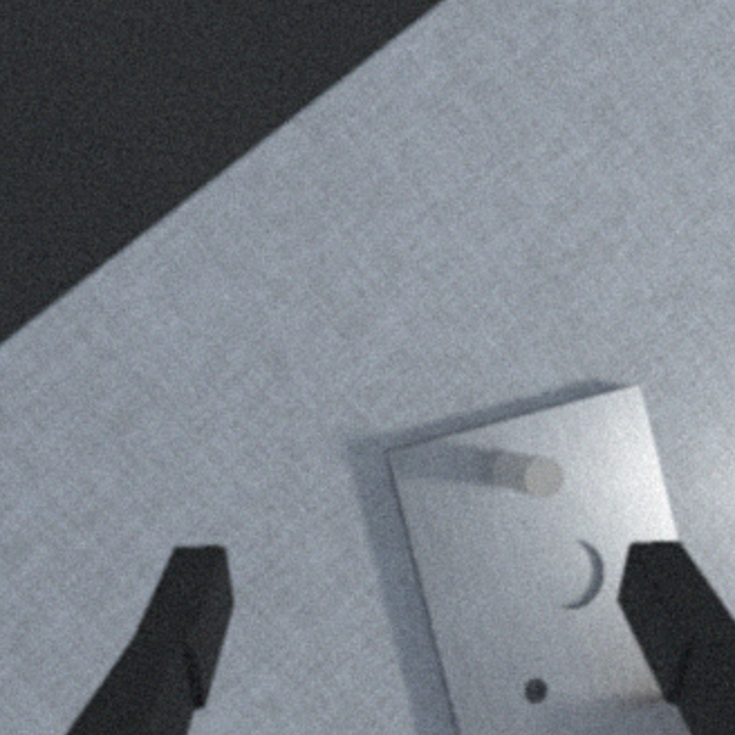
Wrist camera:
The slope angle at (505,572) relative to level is 0 deg.
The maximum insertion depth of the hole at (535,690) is 0.4 in.
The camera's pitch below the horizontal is 80 deg.
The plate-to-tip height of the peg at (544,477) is 1.4 in.
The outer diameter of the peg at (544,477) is 0.7 in.
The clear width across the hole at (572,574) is 1.3 in.
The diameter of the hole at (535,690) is 0.5 in.
